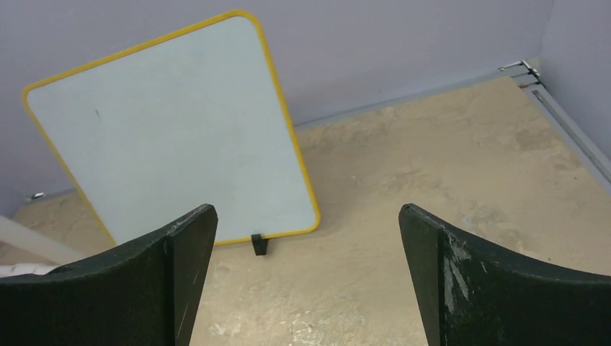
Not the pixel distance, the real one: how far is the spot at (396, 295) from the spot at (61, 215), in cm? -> Looks like 72.3 cm.
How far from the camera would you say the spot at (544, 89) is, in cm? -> The depth is 49.3 cm.
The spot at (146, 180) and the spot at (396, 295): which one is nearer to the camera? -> The spot at (396, 295) is nearer the lens.
